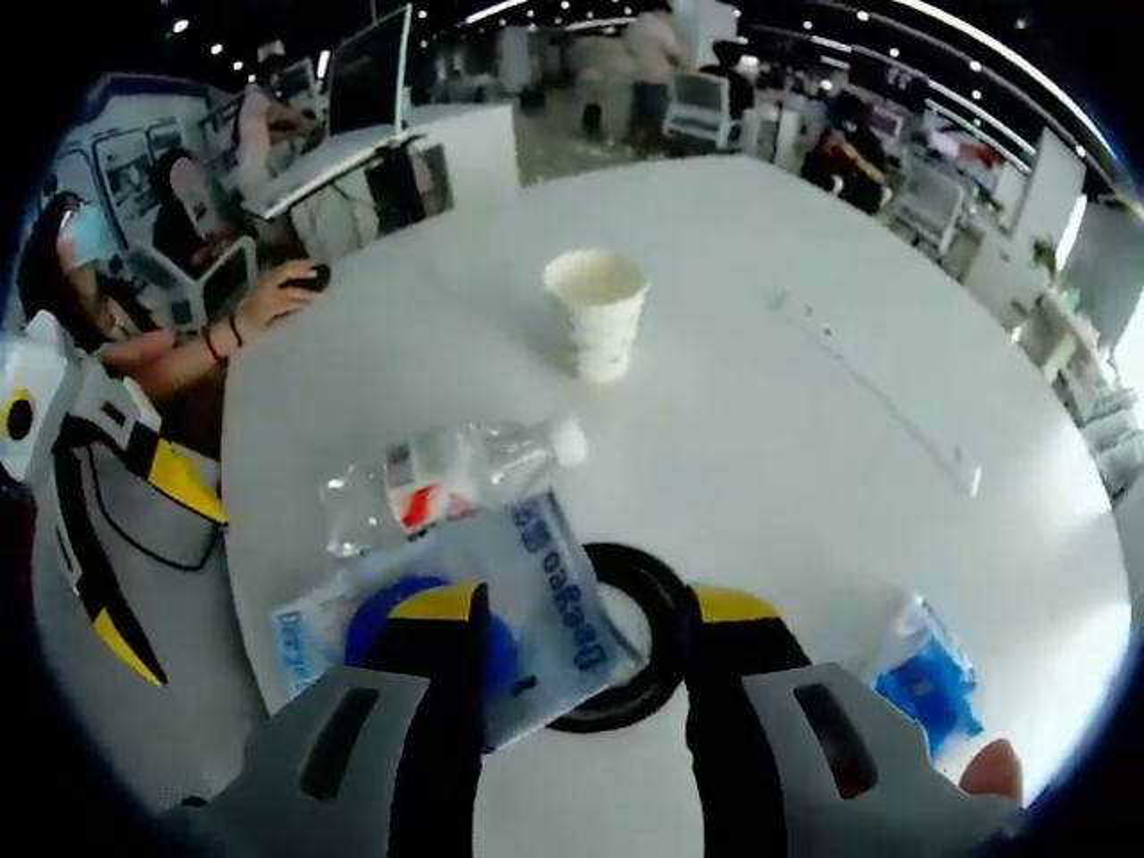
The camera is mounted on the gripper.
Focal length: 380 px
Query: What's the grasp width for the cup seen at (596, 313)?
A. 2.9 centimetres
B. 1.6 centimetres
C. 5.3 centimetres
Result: C.
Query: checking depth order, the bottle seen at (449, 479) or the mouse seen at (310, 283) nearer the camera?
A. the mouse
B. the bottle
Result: B.
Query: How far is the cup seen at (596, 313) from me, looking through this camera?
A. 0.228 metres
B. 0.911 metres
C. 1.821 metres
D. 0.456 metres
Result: A.
